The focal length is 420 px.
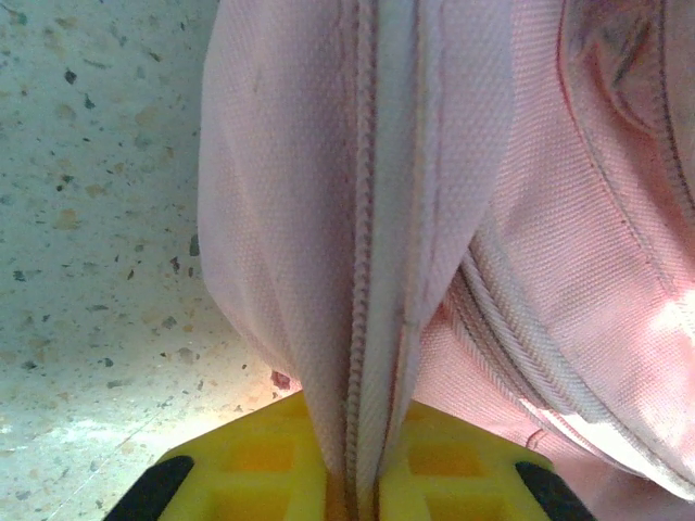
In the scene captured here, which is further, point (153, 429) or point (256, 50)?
point (153, 429)

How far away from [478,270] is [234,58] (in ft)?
0.188

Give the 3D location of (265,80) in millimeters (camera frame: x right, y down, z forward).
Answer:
(-12, -26, 61)

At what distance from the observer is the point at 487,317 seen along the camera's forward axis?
8.4 centimetres

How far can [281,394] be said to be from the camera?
0.402 ft

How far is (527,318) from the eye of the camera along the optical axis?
8.4cm

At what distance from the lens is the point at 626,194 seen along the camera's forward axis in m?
0.093

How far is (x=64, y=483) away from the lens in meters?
0.097

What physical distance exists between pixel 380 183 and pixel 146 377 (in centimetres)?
8.0

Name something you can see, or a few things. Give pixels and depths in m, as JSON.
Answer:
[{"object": "pink cloth", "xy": [358, 217], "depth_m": 0.058}]

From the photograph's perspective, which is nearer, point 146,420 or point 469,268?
point 469,268

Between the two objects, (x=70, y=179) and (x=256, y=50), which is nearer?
(x=256, y=50)

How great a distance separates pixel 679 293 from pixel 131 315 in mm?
130

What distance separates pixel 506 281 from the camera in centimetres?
8.3

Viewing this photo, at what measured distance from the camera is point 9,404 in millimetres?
88

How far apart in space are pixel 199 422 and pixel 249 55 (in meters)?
0.091

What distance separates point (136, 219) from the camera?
9.2 centimetres

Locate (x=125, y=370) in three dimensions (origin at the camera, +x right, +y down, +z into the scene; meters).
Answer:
(-0.052, 0.026, 0.098)
